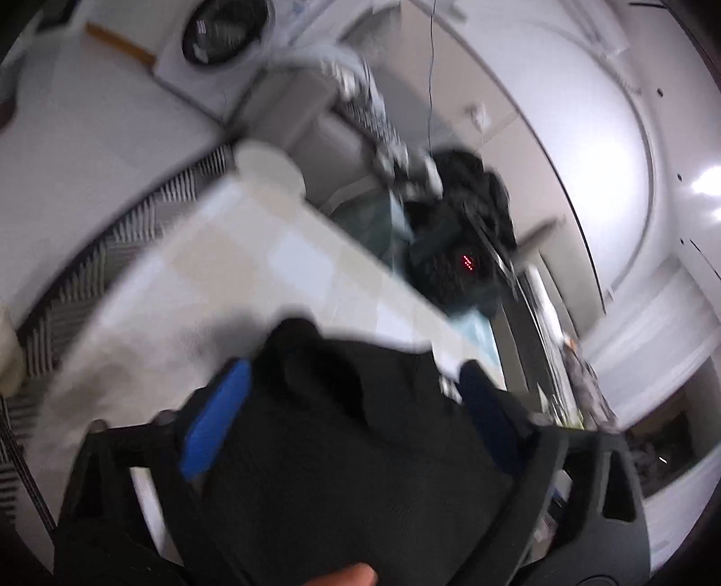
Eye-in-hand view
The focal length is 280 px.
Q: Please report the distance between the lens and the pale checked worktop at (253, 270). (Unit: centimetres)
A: 25.4cm, roughly.
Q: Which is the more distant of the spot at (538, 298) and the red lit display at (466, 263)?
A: That's the spot at (538, 298).
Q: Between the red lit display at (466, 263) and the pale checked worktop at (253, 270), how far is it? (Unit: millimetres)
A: Approximately 567mm.
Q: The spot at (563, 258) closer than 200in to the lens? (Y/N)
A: Y
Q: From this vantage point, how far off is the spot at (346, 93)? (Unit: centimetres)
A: That's 89.7cm.
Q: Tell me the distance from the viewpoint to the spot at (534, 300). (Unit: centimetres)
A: Its depth is about 213.6cm.
